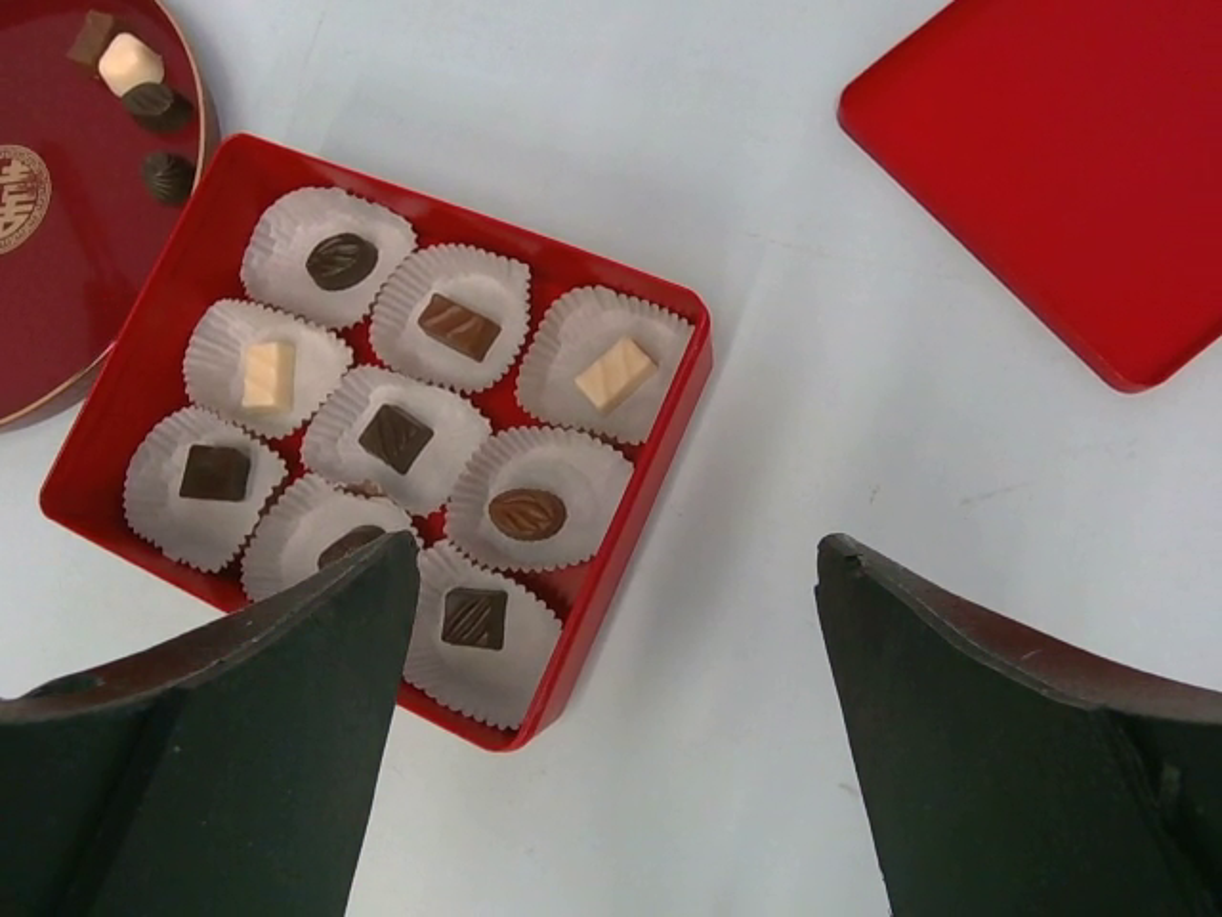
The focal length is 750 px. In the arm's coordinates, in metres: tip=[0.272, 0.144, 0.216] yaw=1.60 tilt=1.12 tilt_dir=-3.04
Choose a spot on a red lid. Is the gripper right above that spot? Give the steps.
Red lid: pixel (83, 228)
Spot straight below the gripper: (686, 598)
Error right in the image ≈ -0.337 m
Error up in the image ≈ 0.211 m
Image right, in the arm's axes = (cos(yaw), sin(yaw)) = (cos(1.60), sin(1.60)) = (-0.029, 1.000)
Image up, in the arm's axes = (-sin(yaw), cos(yaw)) = (-1.000, -0.029)
Move = error right × image right + error up × image up = -0.337 × (-0.029, 1.000) + 0.211 × (-1.000, -0.029) = (-0.201, -0.343) m
Target = tip + move = (0.272, 0.144) + (-0.201, -0.343) = (0.071, -0.199) m
Distance to move = √((-0.201)² + (-0.343)²) = 0.398 m
Lined up (within 0.02 m)? 0.398 ≥ 0.02, so no
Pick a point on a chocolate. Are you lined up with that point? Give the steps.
Chocolate: pixel (447, 319)
Spot straight below the gripper: (686, 598)
Error right in the image ≈ -0.111 m
Error up in the image ≈ 0.133 m
Image right, in the arm's axes = (cos(yaw), sin(yaw)) = (cos(1.60), sin(1.60)) = (-0.029, 1.000)
Image up, in the arm's axes = (-sin(yaw), cos(yaw)) = (-1.000, -0.029)
Move = error right × image right + error up × image up = -0.111 × (-0.029, 1.000) + 0.133 × (-1.000, -0.029) = (-0.130, -0.115) m
Target = tip + move = (0.272, 0.144) + (-0.130, -0.115) = (0.142, 0.029) m
Distance to move = √((-0.130)² + (-0.115)²) = 0.174 m
Lined up (within 0.02 m)? 0.174 ≥ 0.02, so no
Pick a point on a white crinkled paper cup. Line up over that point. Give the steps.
White crinkled paper cup: pixel (201, 533)
Spot straight below the gripper: (686, 598)
Error right in the image ≈ -0.233 m
Error up in the image ≈ 0.033 m
Image right, in the arm's axes = (cos(yaw), sin(yaw)) = (cos(1.60), sin(1.60)) = (-0.029, 1.000)
Image up, in the arm's axes = (-sin(yaw), cos(yaw)) = (-1.000, -0.029)
Move = error right × image right + error up × image up = -0.233 × (-0.029, 1.000) + 0.033 × (-1.000, -0.029) = (-0.026, -0.234) m
Target = tip + move = (0.272, 0.144) + (-0.026, -0.234) = (0.246, -0.090) m
Distance to move = √((-0.026)² + (-0.234)²) = 0.235 m
Lined up to begin with (within 0.02 m)? 0.235 ≥ 0.02, so no
